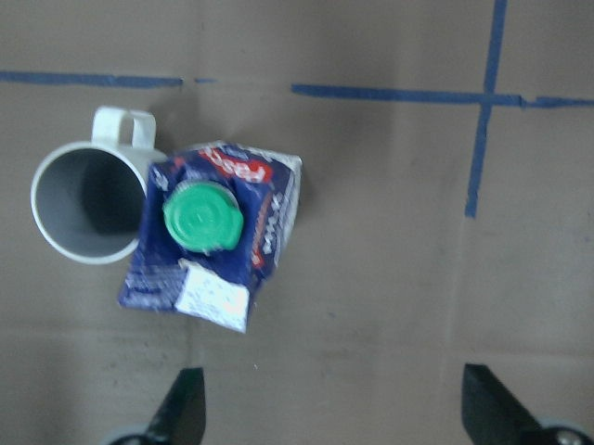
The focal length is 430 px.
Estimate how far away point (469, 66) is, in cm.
37.9
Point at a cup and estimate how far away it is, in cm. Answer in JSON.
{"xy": [83, 203], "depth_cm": 34.1}
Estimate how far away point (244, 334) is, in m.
0.439
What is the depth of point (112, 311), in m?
0.437
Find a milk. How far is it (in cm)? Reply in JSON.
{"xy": [214, 232], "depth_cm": 22.7}
